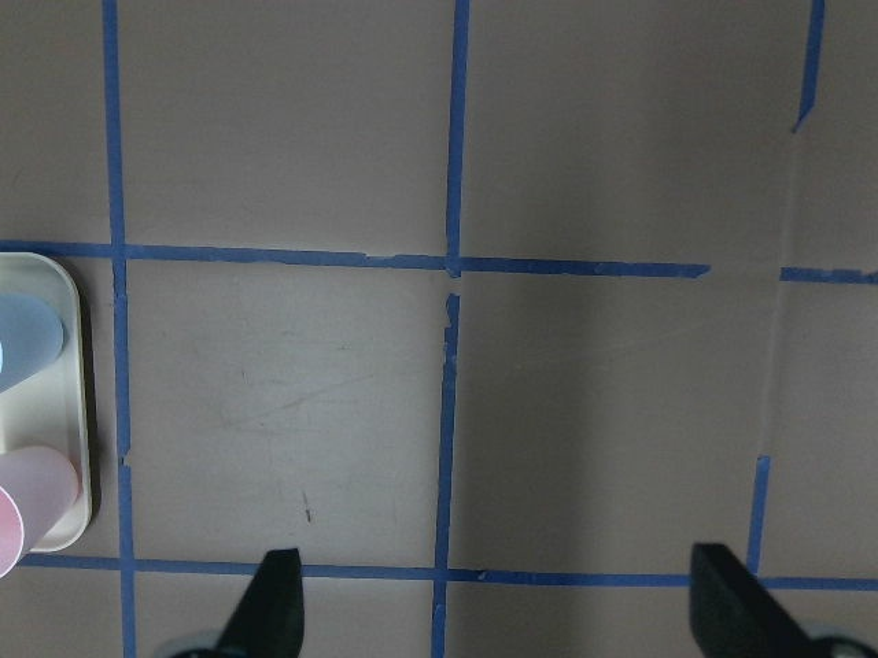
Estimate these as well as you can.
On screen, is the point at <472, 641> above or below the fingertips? In the picture, the point at <472, 641> is below the fingertips.
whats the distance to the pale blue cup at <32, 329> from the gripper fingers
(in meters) 0.387 meters, roughly.
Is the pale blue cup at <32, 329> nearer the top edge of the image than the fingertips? Yes.
